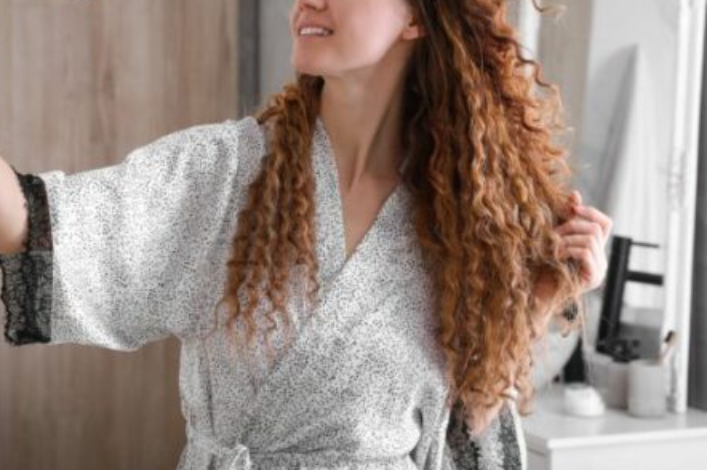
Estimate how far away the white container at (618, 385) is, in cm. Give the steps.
Edges: (617, 361), (615, 409)
Real size ≈ 9.1 cm
Apparent size = √((617 − 615)² + (409 − 361)²) = 48 px
Focal length ≈ 1300 px
Distance from the camera = focal length × real size ÷ apparent size = 1300 × 9.1 ÷ 48 = 246.5 cm
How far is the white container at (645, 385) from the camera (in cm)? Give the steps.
Edges: (647, 359), (647, 417)
Real size ≈ 10.5 cm
Apparent size = 417 − 359 = 58 px
Distance from the camera = focal length × real size ÷ apparent size = 1300 × 10.5 ÷ 58 = 235.3 cm
